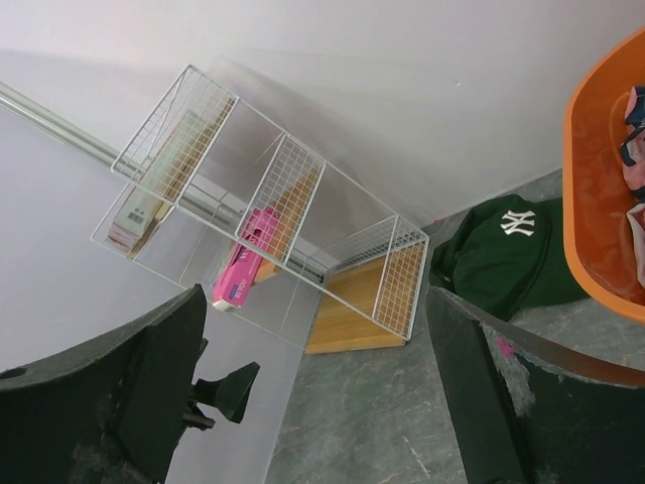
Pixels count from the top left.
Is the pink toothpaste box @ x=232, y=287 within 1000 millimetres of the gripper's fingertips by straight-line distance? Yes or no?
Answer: Yes
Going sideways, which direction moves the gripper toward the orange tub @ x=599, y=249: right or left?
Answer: right
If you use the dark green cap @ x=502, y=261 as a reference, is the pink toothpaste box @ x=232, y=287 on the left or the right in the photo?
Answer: left
